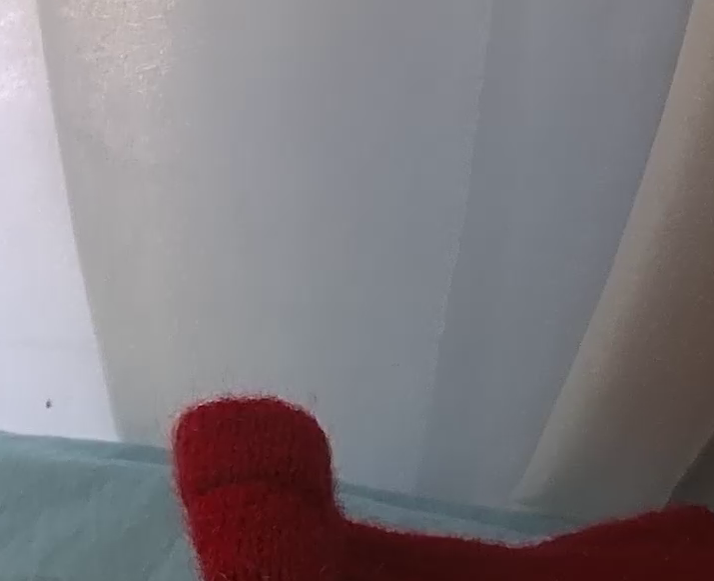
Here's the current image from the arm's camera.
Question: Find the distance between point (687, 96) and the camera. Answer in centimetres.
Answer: about 18.8 centimetres

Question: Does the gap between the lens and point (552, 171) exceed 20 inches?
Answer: no

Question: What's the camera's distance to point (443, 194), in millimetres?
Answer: about 236 millimetres

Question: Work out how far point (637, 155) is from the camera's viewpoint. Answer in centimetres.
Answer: about 22.3 centimetres

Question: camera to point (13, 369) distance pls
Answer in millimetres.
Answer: about 285 millimetres

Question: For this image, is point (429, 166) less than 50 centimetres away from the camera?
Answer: yes

